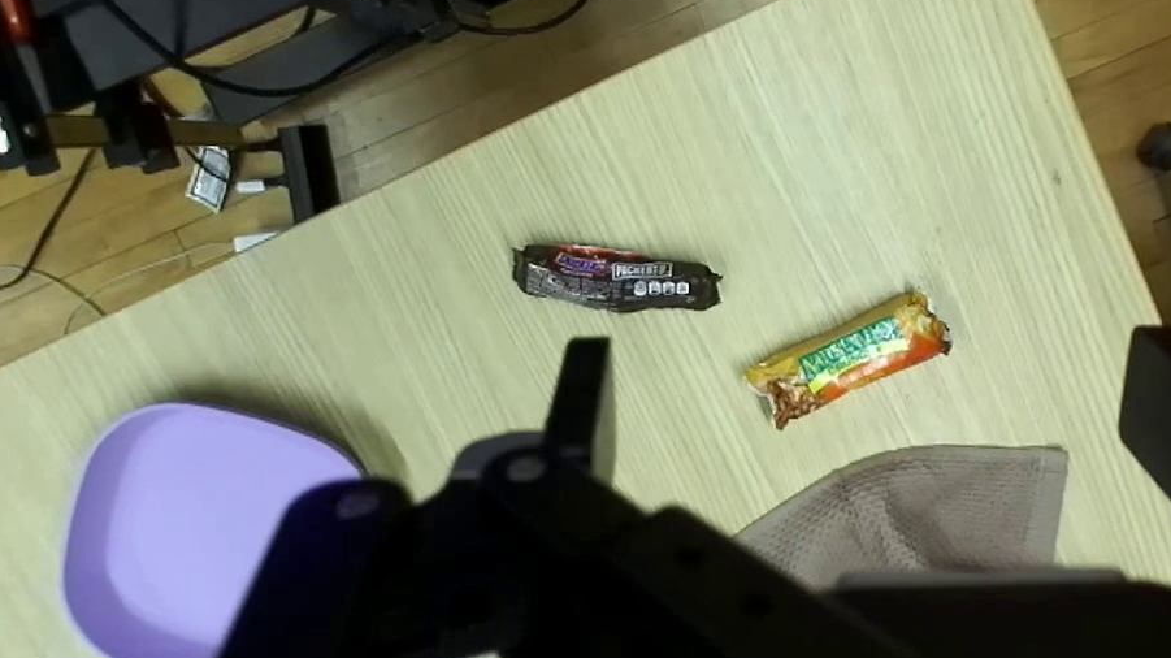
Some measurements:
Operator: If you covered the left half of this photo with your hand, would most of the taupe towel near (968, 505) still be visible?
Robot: Yes
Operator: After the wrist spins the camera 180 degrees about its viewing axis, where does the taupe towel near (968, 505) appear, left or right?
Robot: Left
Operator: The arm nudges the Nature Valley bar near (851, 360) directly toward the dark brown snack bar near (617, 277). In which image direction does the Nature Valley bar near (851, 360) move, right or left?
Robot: Left
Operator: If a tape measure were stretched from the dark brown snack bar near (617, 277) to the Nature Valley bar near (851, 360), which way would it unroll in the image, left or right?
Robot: Right
